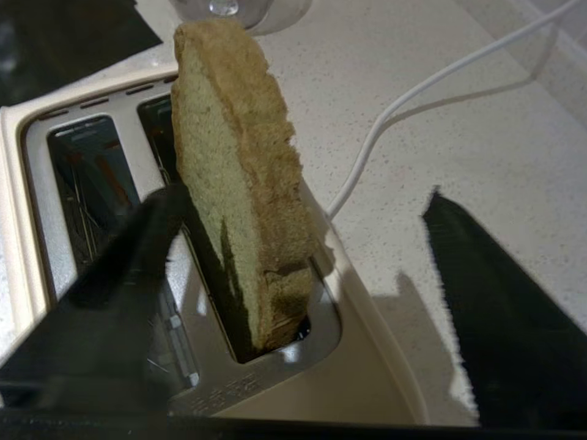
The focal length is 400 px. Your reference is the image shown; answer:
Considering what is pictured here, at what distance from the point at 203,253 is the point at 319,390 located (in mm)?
62

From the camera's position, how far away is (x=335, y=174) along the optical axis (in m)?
0.371

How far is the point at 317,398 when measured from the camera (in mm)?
125

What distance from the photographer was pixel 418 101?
1.399 ft

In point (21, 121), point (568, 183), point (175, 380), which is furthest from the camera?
point (568, 183)

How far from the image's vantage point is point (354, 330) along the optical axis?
136 millimetres

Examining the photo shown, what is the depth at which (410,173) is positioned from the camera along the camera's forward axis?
37.9 centimetres

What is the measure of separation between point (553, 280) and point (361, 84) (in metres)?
0.257

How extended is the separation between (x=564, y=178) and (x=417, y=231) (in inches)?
6.43

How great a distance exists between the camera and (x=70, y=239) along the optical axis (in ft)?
0.480

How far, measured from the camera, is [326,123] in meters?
0.397

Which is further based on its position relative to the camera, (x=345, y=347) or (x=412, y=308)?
(x=412, y=308)

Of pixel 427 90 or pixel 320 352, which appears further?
pixel 427 90

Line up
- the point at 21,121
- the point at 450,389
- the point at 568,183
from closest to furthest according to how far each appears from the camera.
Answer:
the point at 21,121 → the point at 450,389 → the point at 568,183

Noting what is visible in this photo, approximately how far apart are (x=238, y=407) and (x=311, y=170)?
0.271 metres

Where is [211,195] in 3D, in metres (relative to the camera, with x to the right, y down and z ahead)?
(-0.027, -0.008, 0.126)

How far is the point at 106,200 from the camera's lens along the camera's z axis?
156 millimetres

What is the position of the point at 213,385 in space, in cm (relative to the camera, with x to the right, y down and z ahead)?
(-2.6, 5.3, 12.5)

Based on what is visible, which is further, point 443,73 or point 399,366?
point 443,73

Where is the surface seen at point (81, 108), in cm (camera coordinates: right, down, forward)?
(-9.8, -5.1, 17.6)

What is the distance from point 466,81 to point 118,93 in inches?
15.32

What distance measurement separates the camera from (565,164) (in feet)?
1.319

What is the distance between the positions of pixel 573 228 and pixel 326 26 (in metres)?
0.332
